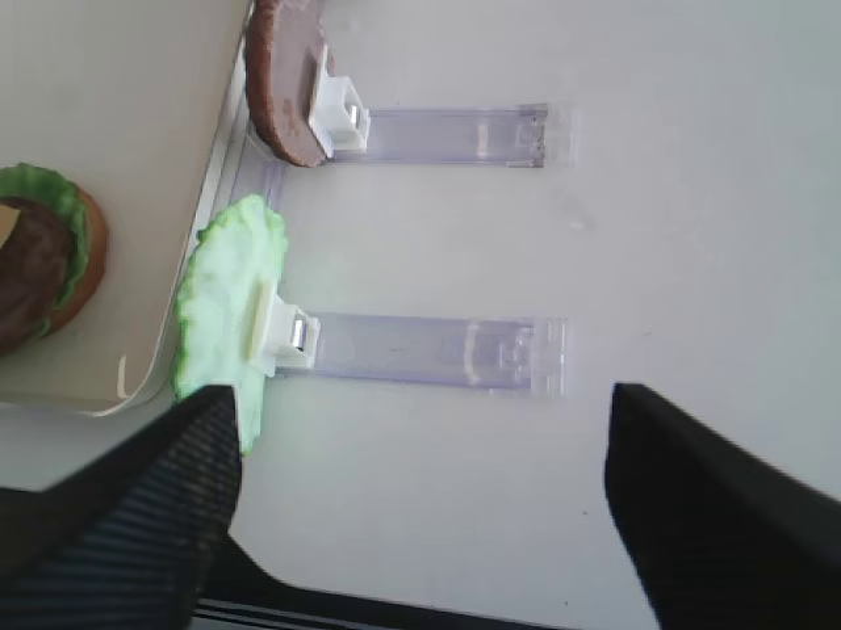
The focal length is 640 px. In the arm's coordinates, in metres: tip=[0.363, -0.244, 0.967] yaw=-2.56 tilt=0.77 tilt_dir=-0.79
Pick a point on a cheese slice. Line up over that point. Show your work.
Cheese slice: at (9, 215)
Where the gripper would land: (497, 498)
Offset right in the image ≈ -0.243 m
Offset up in the image ≈ 0.140 m
Image right, in the arm's axes = (cos(yaw), sin(yaw)) = (cos(-2.56), sin(-2.56)) = (-0.836, -0.549)
Image up, in the arm's axes = (-sin(yaw), cos(yaw)) = (0.549, -0.836)
Move = offset right × image right + offset up × image up = -0.243 × (-0.836, -0.549) + 0.140 × (0.549, -0.836) = (0.280, 0.016) m
Goal = tip + move = (0.363, -0.244) + (0.280, 0.016) = (0.643, -0.228) m
Distance to move = √(0.280² + 0.016²) = 0.280 m
Lined up before the move (within 0.02 m)? 0.280 ≥ 0.02, so no
